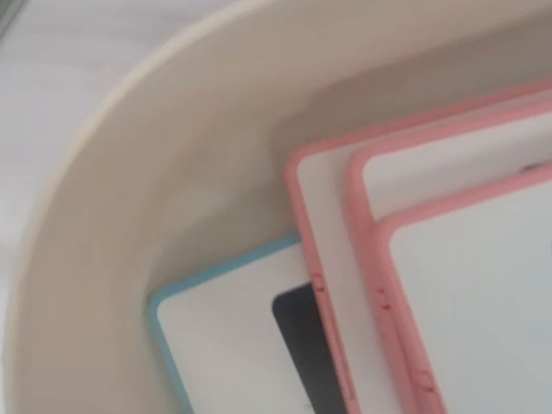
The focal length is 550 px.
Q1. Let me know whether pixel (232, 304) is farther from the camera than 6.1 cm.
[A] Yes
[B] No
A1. A

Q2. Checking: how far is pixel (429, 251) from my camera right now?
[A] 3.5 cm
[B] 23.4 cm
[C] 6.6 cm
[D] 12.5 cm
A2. D

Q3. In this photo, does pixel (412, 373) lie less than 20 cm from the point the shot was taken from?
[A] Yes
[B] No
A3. A

